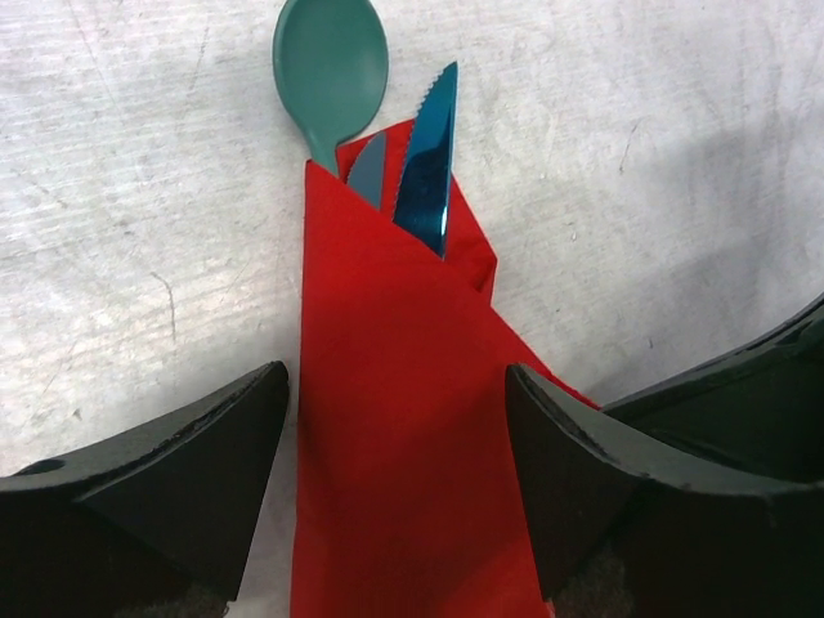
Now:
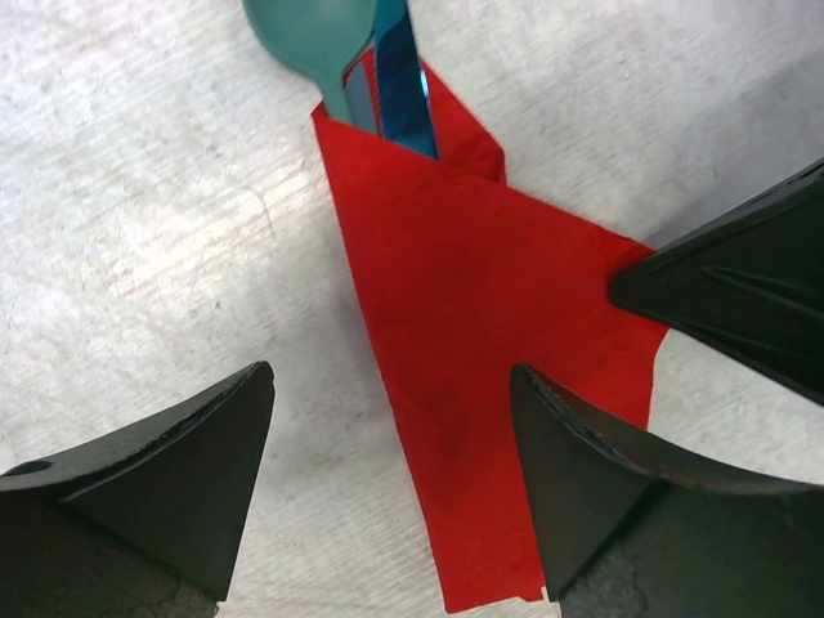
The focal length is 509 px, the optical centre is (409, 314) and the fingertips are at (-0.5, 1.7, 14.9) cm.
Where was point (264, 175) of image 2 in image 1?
[180, 265]
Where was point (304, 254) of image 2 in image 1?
[207, 365]
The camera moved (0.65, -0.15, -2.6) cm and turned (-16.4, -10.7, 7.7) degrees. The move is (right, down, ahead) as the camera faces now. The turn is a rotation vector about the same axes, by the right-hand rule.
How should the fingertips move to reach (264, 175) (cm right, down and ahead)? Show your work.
Match in image 1: (180, 265)
Lens distortion: small
Without the rotation = (180, 265) rotated by (16.4, 10.7, -7.7) degrees = (263, 144)
Parallax in y = 144 - 175 = -31 px
Pixels from centre = 144 - 314 = -170 px
Depth = (focal length × move down - pixels from centre × move ahead) / parallax = (509 × (-0.15) - (-170) × (-2.6)) / (-31) = (-76.35 - 442) / (-31) = -518.35 / (-31) = 16.7 cm
Right of the camera = (x - centre x) × depth / focal length = (264 - 409) × 16.7 / 509 = -4.8 cm
Down from the camera = (y - centre y) × depth / focal length = (175 - 314) × 16.7 / 509 = -4.6 cm
Offset = (right, down, depth) - fingertips = (-4.8, -4.6, 16.7) - (-0.5, 1.7, 14.9) = (-4.3, -6.3, 1.8) cm
Would closing now pinch that exact spot? no
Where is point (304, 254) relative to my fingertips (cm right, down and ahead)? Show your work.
Match in image 1: (207, 365)
Lens distortion: small
Without the rotation = (207, 365) rotated by (16.4, 10.7, -7.7) degrees = (309, 239)
Parallax in y = 239 - 254 = -15 px
Pixels from centre = 239 - 314 = -75 px
Depth = (focal length × move down - pixels from centre × move ahead) / parallax = (509 × (-0.15) - (-75) × (-2.6)) / (-15) = (-76.35 - 195) / (-15) = -271.35 / (-15) = 18.1 cm
Right of the camera = (x - centre x) × depth / focal length = (304 - 409) × 18.1 / 509 = -3.7 cm
Down from the camera = (y - centre y) × depth / focal length = (254 - 314) × 18.1 / 509 = -2.1 cm
Offset = (right, down, depth) - fingertips = (-3.7, -2.1, 18.1) - (-0.5, 1.7, 14.9) = (-3.2, -3.8, 3.2) cm
Would closing now pinch that exact spot? no
